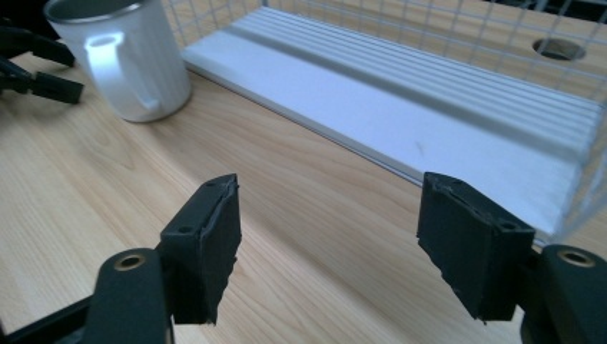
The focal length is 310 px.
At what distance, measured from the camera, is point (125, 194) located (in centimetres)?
24.9

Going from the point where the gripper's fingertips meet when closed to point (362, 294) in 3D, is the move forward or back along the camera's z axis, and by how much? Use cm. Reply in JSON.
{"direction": "forward", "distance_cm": 7.4}

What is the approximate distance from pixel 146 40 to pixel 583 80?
39.8cm

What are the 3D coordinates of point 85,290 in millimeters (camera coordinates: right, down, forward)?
(-141, 77, 200)

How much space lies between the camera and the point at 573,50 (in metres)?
0.340

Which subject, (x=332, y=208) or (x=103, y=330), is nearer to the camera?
(x=103, y=330)

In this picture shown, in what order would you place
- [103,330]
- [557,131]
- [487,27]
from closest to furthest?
[103,330]
[557,131]
[487,27]

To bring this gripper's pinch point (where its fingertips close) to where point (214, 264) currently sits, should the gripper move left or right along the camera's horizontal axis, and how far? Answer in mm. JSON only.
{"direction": "left", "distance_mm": 30}

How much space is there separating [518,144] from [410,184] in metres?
0.087

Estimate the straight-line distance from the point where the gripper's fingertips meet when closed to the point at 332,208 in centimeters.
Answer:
11.7

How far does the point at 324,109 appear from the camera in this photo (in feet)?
0.901

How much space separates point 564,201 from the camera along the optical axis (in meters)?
0.200

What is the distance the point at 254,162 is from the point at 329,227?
87mm

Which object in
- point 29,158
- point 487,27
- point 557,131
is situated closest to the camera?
point 557,131

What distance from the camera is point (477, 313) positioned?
0.072 meters

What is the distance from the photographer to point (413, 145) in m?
0.240

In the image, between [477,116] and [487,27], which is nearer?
[477,116]

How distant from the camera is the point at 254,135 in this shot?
11.13 inches

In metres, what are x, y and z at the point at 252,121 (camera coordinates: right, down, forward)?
(-0.048, -0.048, 0.295)

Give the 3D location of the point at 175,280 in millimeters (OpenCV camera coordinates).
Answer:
(-27, 23, 66)

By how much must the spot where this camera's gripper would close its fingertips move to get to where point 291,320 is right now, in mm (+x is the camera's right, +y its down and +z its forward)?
(-16, 80, 68)

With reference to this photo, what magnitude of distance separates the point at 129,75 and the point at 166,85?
45mm

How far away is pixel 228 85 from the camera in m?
0.322

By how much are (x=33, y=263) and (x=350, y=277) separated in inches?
8.57

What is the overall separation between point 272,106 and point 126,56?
0.124 m

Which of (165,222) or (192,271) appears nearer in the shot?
(192,271)

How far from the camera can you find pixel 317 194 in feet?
0.774
